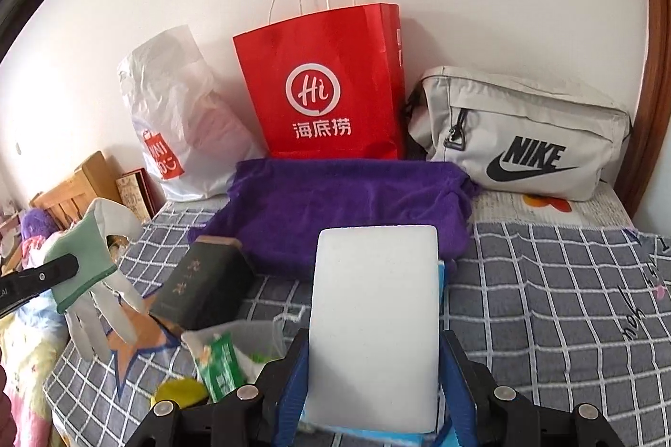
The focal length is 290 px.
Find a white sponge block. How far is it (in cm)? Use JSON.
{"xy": [374, 321], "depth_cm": 10.7}
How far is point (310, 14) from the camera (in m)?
0.28
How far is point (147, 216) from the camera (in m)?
0.73
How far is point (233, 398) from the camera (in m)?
0.07
